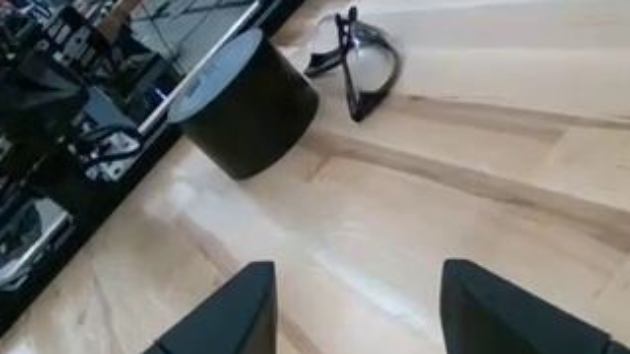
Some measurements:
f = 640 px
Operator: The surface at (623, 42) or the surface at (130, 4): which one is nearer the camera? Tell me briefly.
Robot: The surface at (623, 42), I think.
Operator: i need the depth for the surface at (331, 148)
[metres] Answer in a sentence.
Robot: I'd estimate 0.466 metres.
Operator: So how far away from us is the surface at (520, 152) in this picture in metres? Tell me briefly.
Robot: Approximately 0.324 metres.
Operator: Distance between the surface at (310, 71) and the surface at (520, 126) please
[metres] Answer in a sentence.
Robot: I get 0.270 metres.
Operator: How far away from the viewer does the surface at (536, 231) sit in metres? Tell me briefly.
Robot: Roughly 0.282 metres from the viewpoint.
